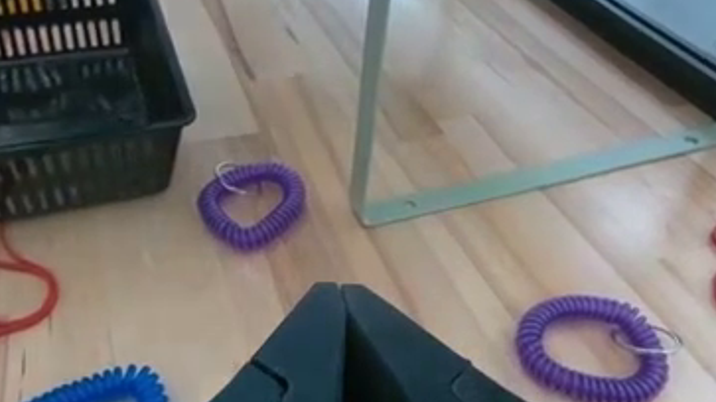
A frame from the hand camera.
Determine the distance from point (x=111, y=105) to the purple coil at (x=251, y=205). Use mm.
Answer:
It's about 113 millimeters.
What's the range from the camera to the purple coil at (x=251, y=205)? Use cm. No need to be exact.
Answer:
30 centimeters, roughly.
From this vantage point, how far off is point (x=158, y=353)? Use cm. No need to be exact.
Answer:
Roughly 24 centimeters.
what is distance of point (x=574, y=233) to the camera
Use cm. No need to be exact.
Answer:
Its depth is about 31 centimeters.
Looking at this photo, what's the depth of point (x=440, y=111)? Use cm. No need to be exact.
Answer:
37 centimeters or so.
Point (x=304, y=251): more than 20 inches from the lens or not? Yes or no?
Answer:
No
